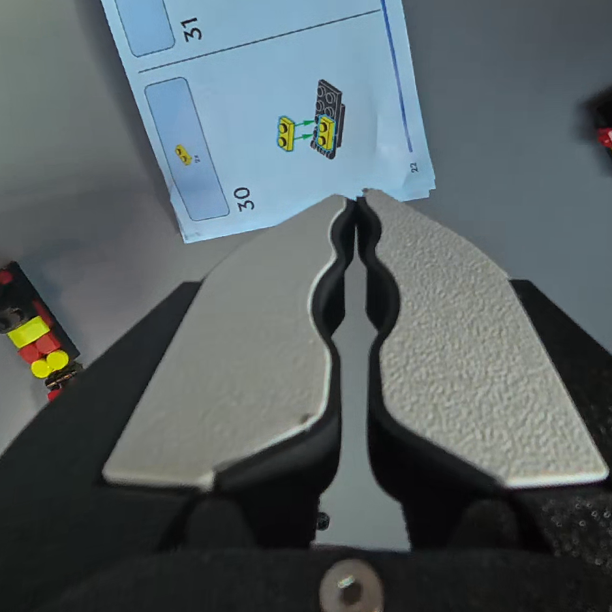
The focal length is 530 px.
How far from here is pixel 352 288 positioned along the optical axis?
0.221m

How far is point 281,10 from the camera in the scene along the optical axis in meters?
0.172

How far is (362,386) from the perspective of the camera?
23.8cm

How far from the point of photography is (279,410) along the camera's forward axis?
7.5 centimetres

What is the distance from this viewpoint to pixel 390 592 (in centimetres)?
5.4

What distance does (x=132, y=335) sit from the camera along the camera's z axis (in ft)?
0.290

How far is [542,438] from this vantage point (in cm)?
6.8

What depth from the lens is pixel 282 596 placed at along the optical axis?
5.4 cm
